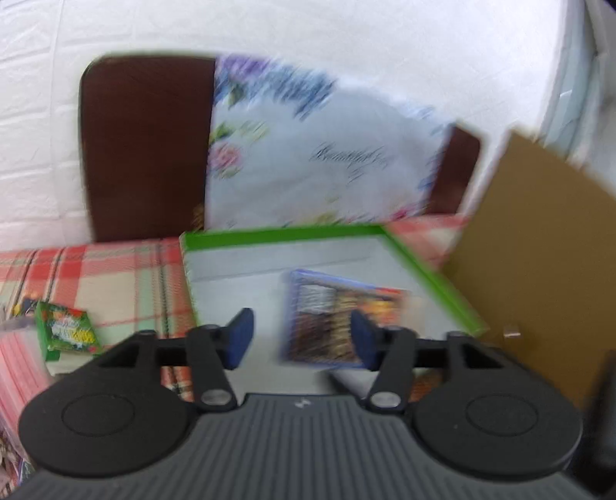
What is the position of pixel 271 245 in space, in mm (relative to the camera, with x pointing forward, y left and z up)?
(332, 34, 3)

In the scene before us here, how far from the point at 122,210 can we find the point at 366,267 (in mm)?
329

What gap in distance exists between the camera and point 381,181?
503mm

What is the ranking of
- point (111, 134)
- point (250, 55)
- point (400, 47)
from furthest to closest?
point (400, 47) → point (250, 55) → point (111, 134)

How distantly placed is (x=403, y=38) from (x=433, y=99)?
0.154 meters

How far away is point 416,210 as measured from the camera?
610 mm

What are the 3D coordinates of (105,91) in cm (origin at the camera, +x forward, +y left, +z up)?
(22.9, 21.7, 17.5)

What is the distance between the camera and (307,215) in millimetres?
471

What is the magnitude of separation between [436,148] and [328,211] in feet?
0.915

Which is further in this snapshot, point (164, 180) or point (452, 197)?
point (452, 197)

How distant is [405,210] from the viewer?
0.590 m

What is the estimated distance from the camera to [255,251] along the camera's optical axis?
1.062 feet

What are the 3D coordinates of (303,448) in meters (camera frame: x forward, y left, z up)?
(0.046, -0.001, -0.039)

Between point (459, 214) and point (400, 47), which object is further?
point (459, 214)

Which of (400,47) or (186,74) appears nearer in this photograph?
(186,74)

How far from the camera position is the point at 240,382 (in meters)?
0.232

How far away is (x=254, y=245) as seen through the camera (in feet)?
1.054

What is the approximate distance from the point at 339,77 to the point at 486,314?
1.217 feet

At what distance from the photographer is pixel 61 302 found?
0.239m

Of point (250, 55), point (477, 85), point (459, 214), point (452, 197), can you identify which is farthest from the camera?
point (459, 214)

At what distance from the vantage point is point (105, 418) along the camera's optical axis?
0.045 metres

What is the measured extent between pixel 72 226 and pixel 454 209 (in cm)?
84.5

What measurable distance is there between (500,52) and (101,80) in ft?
2.748
